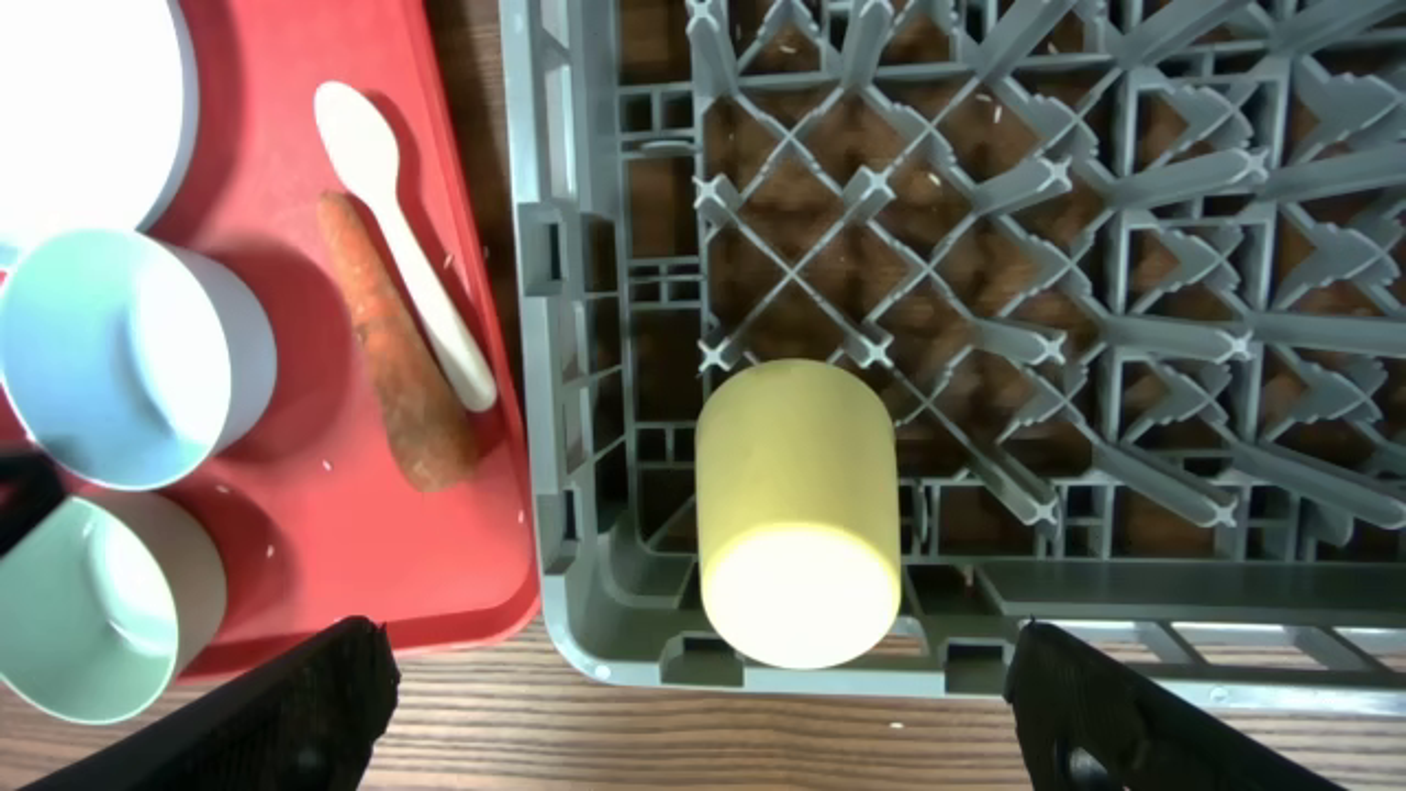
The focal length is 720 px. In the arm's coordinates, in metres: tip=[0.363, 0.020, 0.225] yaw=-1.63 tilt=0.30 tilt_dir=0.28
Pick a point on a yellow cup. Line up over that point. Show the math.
Yellow cup: at (798, 460)
Where the gripper would land: (739, 454)
Error right in the image ≈ 0.017 m
Error up in the image ≈ -0.001 m
Image right, in the arm's axes = (cos(yaw), sin(yaw)) = (cos(-1.63), sin(-1.63)) = (-0.059, -0.998)
Image up, in the arm's axes = (-sin(yaw), cos(yaw)) = (0.998, -0.059)
Move = error right · image right + error up · image up = 0.017 · (-0.059, -0.998) + (-0.001) · (0.998, -0.059) = (-0.002, -0.017) m
New position = tip + move = (0.363, 0.020) + (-0.002, -0.017) = (0.361, 0.003) m
Distance to move = √((-0.002)² + (-0.017)²) = 0.017 m
Lined up before the move (within 0.02 m)? 0.017 < 0.02, so yes
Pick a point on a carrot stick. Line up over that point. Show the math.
Carrot stick: at (422, 414)
Where the gripper would land: (739, 454)
Error right in the image ≈ -0.141 m
Error up in the image ≈ -0.005 m, ignoring height (the point only appears above the landing spot because of the viewpoint)
Image right, in the arm's axes = (cos(yaw), sin(yaw)) = (cos(-1.63), sin(-1.63)) = (-0.059, -0.998)
Image up, in the arm's axes = (-sin(yaw), cos(yaw)) = (0.998, -0.059)
Move = error right · image right + error up · image up = -0.141 · (-0.059, -0.998) + (-0.005) · (0.998, -0.059) = (0.003, 0.141) m
New position = tip + move = (0.363, 0.020) + (0.003, 0.141) = (0.366, 0.161) m
Distance to move = √(0.003² + 0.141²) = 0.141 m
Lined up before the move (within 0.02 m)? 0.141 ≥ 0.02, so no
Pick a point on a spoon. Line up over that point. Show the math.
Spoon: at (359, 139)
Where the gripper would land: (739, 454)
Error right in the image ≈ -0.177 m
Error up in the image ≈ 0.115 m
Image right, in the arm's axes = (cos(yaw), sin(yaw)) = (cos(-1.63), sin(-1.63)) = (-0.059, -0.998)
Image up, in the arm's axes = (-sin(yaw), cos(yaw)) = (0.998, -0.059)
Move = error right · image right + error up · image up = -0.177 · (-0.059, -0.998) + 0.115 · (0.998, -0.059) = (0.125, 0.170) m
New position = tip + move = (0.363, 0.020) + (0.125, 0.170) = (0.488, 0.190) m
Distance to move = √(0.125² + 0.170²) = 0.211 m
Lined up before the move (within 0.02 m)? 0.211 ≥ 0.02, so no
